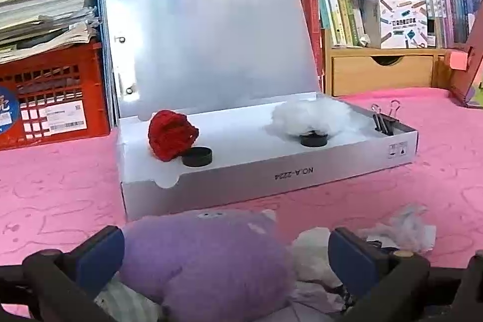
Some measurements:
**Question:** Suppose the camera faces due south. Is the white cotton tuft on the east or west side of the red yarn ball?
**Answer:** west

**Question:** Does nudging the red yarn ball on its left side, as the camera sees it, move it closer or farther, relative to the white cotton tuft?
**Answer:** closer

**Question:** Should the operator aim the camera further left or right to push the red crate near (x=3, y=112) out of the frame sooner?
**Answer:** right

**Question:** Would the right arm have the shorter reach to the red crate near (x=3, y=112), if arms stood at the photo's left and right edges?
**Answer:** no

